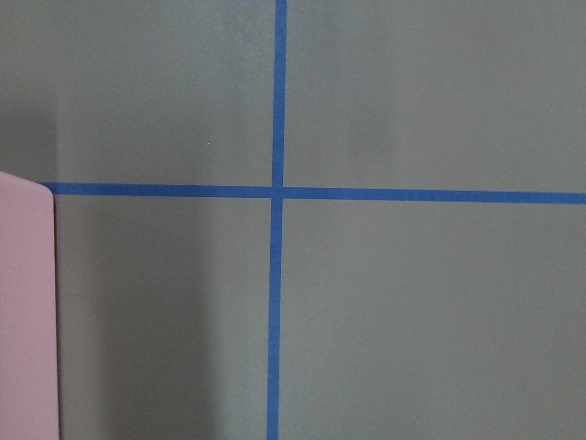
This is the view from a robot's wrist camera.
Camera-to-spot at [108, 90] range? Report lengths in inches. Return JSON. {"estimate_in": 14.2}
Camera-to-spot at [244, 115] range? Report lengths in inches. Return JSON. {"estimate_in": 14.5}
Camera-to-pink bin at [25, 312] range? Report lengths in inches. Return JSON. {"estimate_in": 11.9}
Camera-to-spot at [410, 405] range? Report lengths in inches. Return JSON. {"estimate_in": 14.8}
